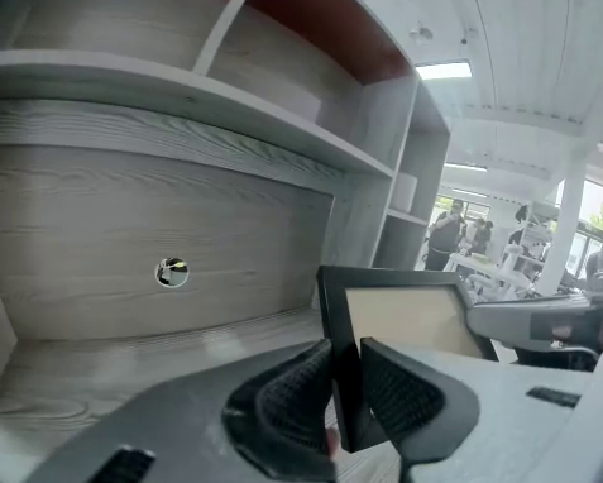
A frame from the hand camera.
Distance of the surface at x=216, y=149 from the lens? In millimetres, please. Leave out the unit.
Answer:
249
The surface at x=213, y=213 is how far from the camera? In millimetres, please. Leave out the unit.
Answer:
291
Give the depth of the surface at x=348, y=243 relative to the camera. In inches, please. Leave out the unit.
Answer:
15.0
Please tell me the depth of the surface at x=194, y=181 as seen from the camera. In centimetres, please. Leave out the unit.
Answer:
26.1
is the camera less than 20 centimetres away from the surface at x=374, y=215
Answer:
No
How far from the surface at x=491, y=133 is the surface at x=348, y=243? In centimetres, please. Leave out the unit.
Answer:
365.2
